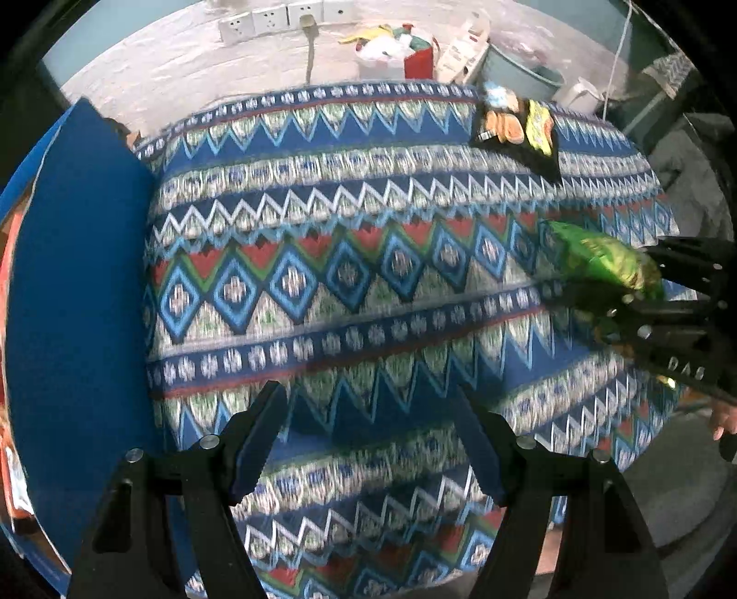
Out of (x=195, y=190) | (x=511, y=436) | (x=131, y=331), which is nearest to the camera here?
(x=511, y=436)

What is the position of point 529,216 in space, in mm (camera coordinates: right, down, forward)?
(144, -83, 211)

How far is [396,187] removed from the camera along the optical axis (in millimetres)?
197

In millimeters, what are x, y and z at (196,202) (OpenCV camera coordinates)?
(-119, -76, 161)

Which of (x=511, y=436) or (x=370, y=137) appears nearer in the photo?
(x=511, y=436)

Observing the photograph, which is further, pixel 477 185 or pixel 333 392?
pixel 477 185

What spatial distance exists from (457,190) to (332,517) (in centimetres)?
24.7

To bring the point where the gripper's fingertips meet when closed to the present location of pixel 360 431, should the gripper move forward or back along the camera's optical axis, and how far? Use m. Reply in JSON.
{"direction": "forward", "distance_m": 0.025}

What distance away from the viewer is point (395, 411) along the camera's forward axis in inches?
6.38

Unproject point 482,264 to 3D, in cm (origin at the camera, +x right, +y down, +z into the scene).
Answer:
(8.5, -3.4, 19.5)

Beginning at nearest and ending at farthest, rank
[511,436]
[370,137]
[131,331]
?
1. [511,436]
2. [131,331]
3. [370,137]

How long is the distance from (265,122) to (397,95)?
0.391 feet

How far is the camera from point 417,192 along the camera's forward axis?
0.652 feet

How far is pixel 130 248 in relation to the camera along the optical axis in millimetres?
138

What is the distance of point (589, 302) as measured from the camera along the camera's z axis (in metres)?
0.124

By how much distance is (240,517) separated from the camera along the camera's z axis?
0.397 feet

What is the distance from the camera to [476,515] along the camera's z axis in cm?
13.7

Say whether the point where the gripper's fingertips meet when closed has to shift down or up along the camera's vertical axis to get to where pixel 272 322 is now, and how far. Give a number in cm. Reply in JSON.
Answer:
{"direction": "up", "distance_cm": 2.8}

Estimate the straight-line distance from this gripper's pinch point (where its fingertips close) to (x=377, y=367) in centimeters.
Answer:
3.8

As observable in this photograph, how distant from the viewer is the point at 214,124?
0.175 meters

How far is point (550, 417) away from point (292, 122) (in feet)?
1.003

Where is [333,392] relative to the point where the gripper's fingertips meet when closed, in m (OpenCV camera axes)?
(-0.019, 0.013, 0.028)

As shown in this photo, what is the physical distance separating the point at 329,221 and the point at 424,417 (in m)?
0.141

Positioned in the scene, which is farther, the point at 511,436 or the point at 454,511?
the point at 454,511

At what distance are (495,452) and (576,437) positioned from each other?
0.537 ft

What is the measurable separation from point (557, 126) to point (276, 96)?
0.307m

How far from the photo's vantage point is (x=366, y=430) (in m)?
0.156
